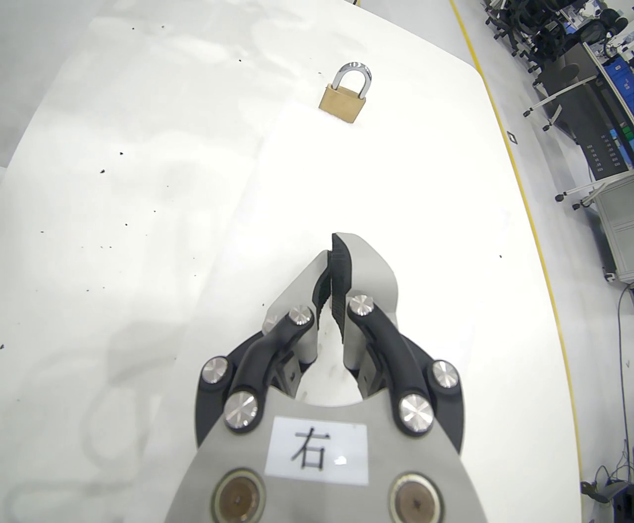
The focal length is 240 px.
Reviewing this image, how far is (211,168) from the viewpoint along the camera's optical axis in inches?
8.04

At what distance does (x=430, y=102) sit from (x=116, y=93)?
396 mm

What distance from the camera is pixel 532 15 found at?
3.03 metres

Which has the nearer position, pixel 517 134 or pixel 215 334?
pixel 215 334

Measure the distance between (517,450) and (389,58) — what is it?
530mm

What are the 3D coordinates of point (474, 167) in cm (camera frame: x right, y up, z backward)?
(22.4, 11.6, -34.4)

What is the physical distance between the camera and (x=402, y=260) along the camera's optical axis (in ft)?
0.80

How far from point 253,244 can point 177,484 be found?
16.5cm

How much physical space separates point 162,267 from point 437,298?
9.84 inches

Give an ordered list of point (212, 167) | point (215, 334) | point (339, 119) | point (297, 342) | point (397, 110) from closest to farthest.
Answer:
1. point (297, 342)
2. point (215, 334)
3. point (212, 167)
4. point (339, 119)
5. point (397, 110)

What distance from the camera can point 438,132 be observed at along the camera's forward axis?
338 millimetres

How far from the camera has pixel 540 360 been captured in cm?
27.1

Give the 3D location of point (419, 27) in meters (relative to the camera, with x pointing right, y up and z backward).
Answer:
(0.957, 2.173, -2.237)

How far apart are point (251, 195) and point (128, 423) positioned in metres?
0.18

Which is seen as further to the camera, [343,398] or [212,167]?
[212,167]

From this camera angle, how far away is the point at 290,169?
231 mm

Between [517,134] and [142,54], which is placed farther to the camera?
[517,134]

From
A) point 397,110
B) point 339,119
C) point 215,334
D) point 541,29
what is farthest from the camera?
point 541,29

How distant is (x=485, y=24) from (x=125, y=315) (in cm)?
503.7

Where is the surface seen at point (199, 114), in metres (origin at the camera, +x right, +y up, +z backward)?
(-0.116, 0.126, -0.217)

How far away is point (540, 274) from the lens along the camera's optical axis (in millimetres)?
324

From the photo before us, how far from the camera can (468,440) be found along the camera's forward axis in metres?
0.20

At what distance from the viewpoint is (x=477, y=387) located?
0.23 metres
